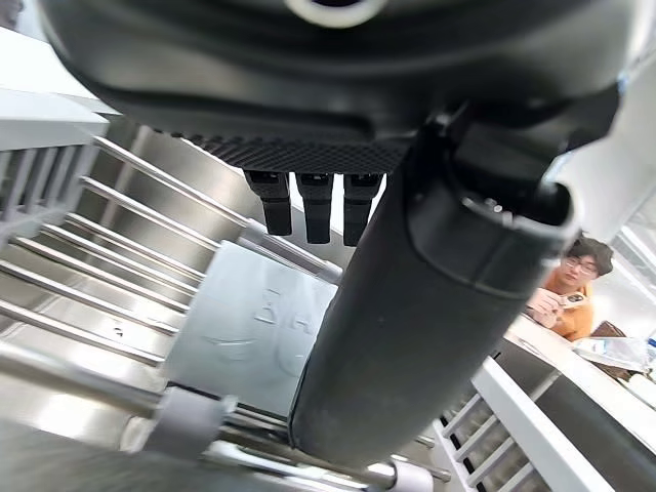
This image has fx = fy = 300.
Query: Depth of point (273, 155) from the viewer (centimeters)?
Result: 7.2
Query: Does point (396, 300) sit beyond the 8 cm mark from the camera? True or false?
Result: False.
Query: From where this photo was taken, how far away is point (68, 164) (centimeters)?
Result: 21.2
Query: Compute the norm of the vector from point (180, 457) to point (68, 164). (in centimeters)
Result: 21.3
Query: Quick one: point (580, 403) or point (180, 457), which is farther out from the camera?
Result: point (580, 403)
Query: How far away from the viewer does point (199, 413) sit (centimeters)?
Result: 11.4
Query: Checking: how far is point (60, 176) from my camera right now (centimeters)?
Result: 20.9
